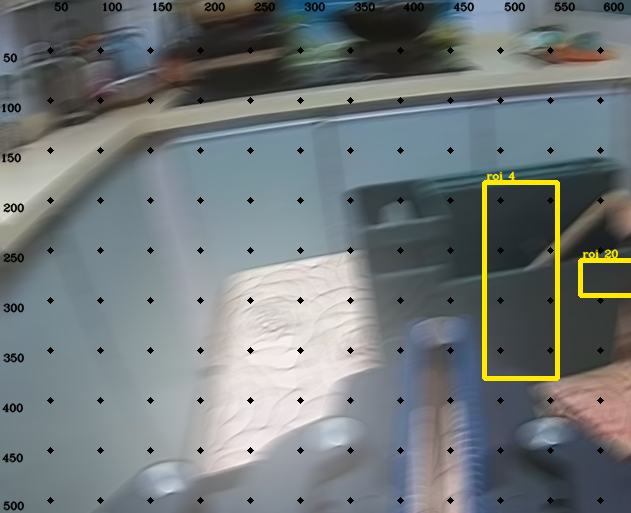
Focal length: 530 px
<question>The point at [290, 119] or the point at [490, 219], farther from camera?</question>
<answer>The point at [290, 119].</answer>
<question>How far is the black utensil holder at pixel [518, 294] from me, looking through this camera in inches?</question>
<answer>14.2 inches.</answer>
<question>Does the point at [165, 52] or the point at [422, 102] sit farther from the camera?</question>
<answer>The point at [165, 52].</answer>
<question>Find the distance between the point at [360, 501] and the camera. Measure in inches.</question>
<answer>2.7 inches.</answer>
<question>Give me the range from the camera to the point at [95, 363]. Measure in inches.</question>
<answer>34.9 inches.</answer>
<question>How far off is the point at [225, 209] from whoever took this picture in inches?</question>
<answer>50.8 inches.</answer>
